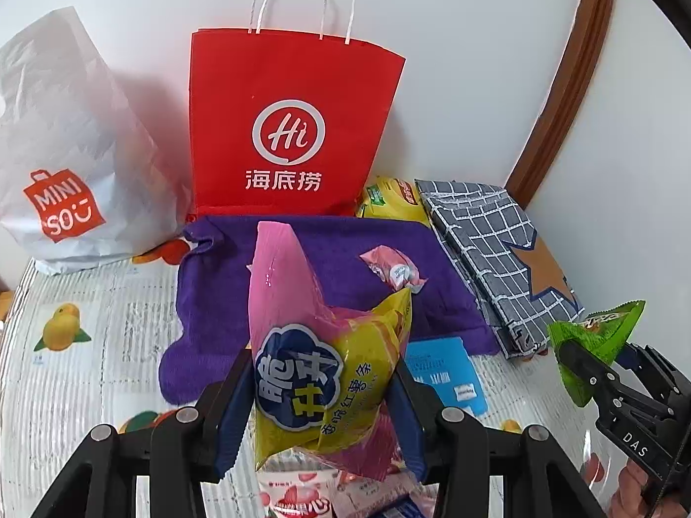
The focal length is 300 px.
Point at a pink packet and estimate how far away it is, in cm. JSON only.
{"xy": [388, 263], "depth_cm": 35.6}
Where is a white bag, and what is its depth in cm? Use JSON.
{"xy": [76, 178], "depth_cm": 22.4}
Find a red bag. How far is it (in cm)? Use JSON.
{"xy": [289, 111], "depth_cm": 29.6}
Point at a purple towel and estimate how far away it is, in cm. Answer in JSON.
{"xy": [213, 274], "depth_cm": 33.8}
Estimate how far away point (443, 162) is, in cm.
53.8
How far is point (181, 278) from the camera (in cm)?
30.5
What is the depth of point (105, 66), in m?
0.195
